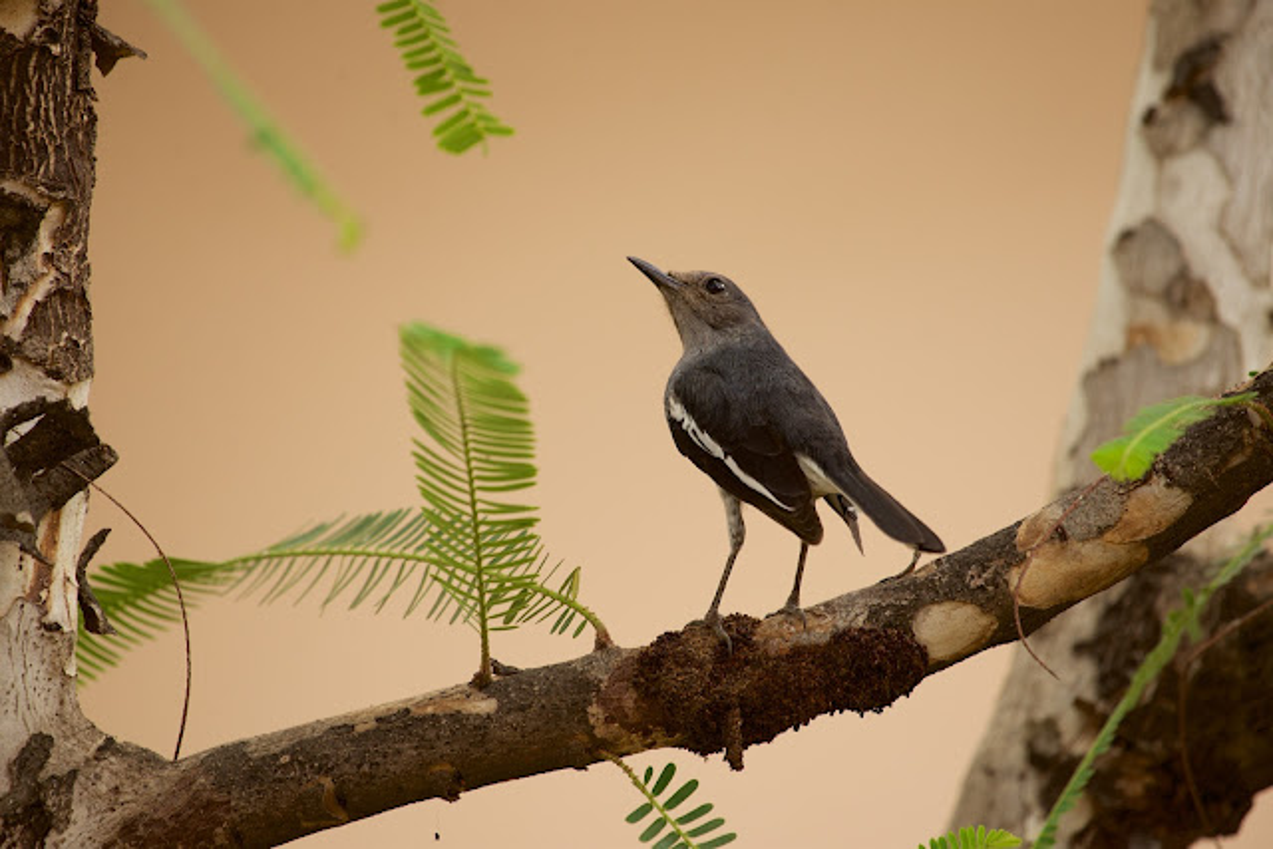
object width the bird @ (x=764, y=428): 6.7 cm
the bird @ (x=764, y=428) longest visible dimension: 19.7 cm
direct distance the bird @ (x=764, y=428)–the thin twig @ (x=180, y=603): 28.0 cm
